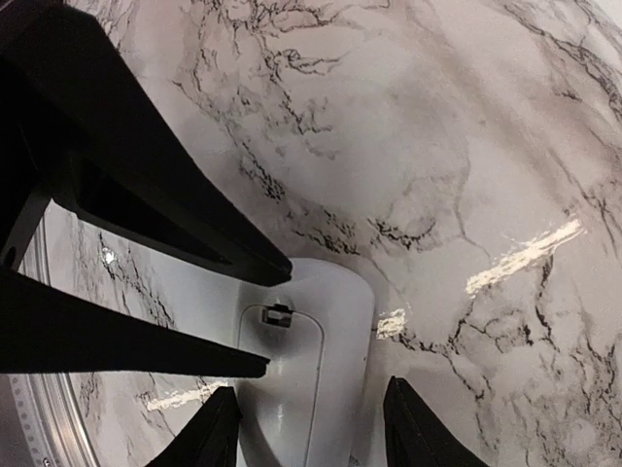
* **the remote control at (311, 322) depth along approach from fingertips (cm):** 0.8
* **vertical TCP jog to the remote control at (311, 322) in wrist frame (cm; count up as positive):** 2.5
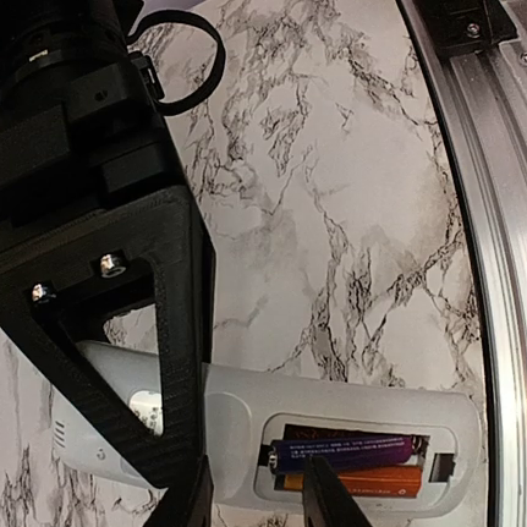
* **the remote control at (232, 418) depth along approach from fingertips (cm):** 2.0
